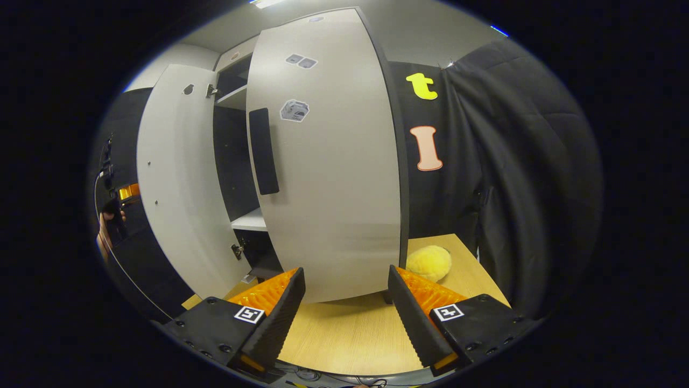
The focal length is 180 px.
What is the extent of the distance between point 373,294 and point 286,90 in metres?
0.641

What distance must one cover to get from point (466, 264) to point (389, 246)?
0.482m

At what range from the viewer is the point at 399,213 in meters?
0.317

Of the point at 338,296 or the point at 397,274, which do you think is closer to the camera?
the point at 397,274

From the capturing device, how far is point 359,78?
0.783ft

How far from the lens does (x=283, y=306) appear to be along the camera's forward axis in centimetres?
8.1

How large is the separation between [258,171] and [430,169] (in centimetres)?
91.5

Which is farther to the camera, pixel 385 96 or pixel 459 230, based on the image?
pixel 459 230

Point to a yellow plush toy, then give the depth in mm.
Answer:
(428,263), 485 mm

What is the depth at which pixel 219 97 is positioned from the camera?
1.125 feet

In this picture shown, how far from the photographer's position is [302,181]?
27.9cm

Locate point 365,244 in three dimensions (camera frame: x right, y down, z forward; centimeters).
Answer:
(4.1, 10.4, 32.6)

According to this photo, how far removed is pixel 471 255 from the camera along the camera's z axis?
56.6 cm

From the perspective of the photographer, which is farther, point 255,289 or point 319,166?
point 319,166

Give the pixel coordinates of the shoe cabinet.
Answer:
(237, 140)

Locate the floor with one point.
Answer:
(344,334)

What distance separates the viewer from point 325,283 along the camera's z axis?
34.3 centimetres

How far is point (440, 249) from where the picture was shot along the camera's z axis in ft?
1.797

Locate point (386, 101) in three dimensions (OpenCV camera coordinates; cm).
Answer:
(7.4, -19.5, 25.6)

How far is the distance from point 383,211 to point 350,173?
0.332 feet
